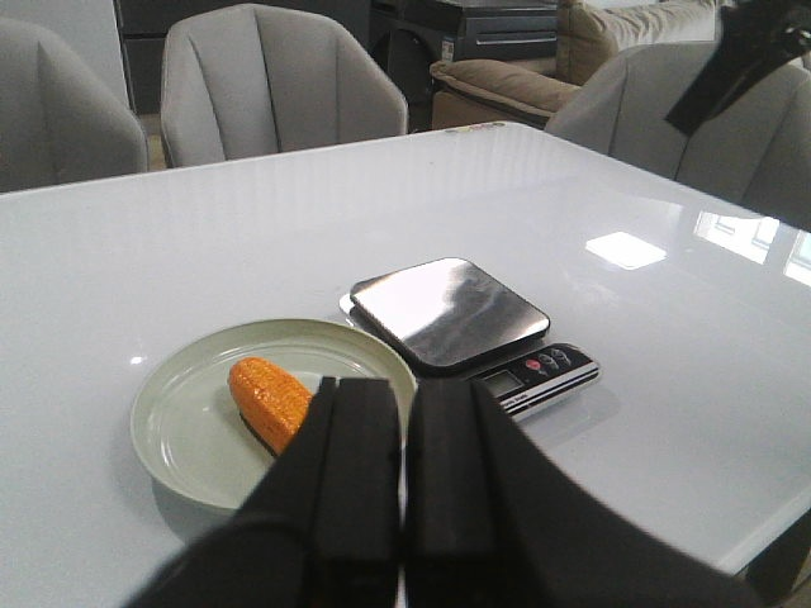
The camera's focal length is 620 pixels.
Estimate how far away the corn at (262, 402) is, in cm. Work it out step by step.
True span ≈ 4.3 cm
Opposite edges: (244, 421), (291, 375)
Span in pixels = √((291 - 244)² + (421 - 375)²) = 66 px
Distance from the camera = focal length × true span / span in pixels = 620 × 4.3 / 66 = 40.4 cm
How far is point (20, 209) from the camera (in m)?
0.749
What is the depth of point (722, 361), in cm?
56.3
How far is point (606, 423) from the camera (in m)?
0.483
